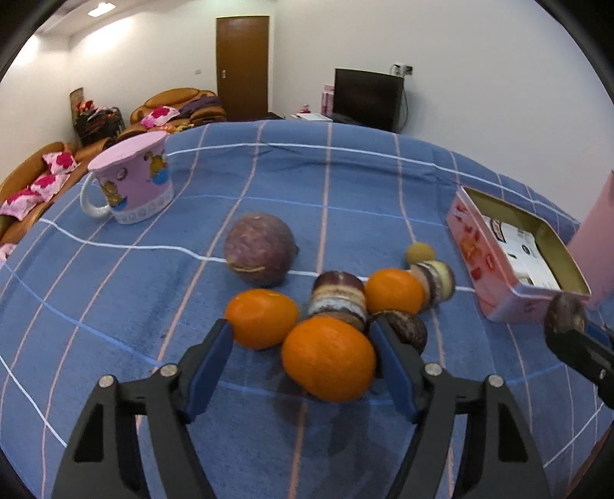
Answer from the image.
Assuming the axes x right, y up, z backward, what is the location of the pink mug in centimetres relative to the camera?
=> (-17.3, 7.8, -19.0)
